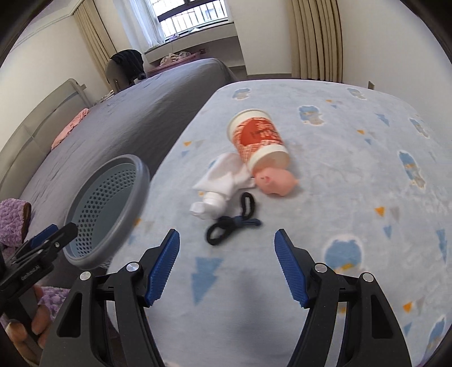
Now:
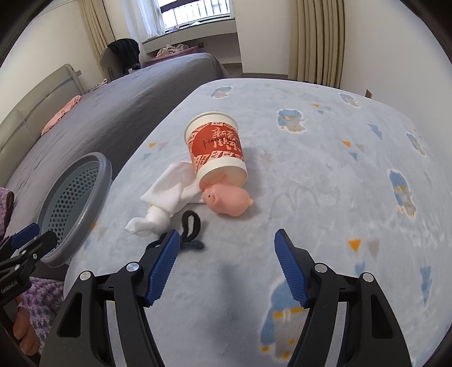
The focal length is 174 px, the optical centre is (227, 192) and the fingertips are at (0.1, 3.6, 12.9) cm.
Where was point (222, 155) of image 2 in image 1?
[271, 143]
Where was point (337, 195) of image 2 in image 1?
[360, 174]
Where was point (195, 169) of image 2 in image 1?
[246, 157]
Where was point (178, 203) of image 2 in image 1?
[233, 188]
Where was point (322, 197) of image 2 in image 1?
[349, 175]
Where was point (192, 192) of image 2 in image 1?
[243, 178]
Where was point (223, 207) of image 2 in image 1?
[275, 187]
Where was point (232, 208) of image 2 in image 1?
[283, 187]
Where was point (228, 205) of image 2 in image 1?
[279, 184]
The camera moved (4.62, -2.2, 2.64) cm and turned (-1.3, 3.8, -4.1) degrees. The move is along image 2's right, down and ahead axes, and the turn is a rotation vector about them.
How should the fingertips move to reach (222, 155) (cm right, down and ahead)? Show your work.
In image 1: (271, 143)
Lens distortion: small
Without the rotation = (271, 143) rotated by (1.3, -3.8, 4.1) degrees = (263, 142)
Disparity in x = 263 − 222 = 41 px
Pixels from centre = 263 − 227 = 36 px
Depth = (focal length × move right − pixels from centre × move ahead) ÷ disparity = (174 × 4.62 − 36 × 2.64) ÷ 41 = (803.88 − 95.04) ÷ 41 = 708.84 ÷ 41 = 17.3 cm
Right of the camera = (x − centre x) × depth ÷ focal length = (222 − 227) × 17.3 ÷ 174 = -0.5 cm
Down from the camera = (y − centre y) × depth ÷ focal length = (155 − 192) × 17.3 ÷ 174 = -3.7 cm
From the fingertips = (right, down, depth) − fingertips = (-0.5, -3.7, 17.3) − (0.1, 3.6, 12.9) = (-0.6, -7.3, 4.4) cm
Would the fingertips close on that exact spot? no
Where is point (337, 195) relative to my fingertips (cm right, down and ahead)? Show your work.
In image 1: (360, 174)
Lens distortion: too large to triangulate
Depth by eye ≈ 17.9 cm
Right of the camera ≈ 13.3 cm
Down from the camera ≈ 0.3 cm
From the fingertips = (right, down, depth) − fingertips = (13.3, 0.3, 17.9) − (0.1, 3.6, 12.9) = (13.2, -3.3, 5.0) cm
Would the fingertips close on that exact spot? no
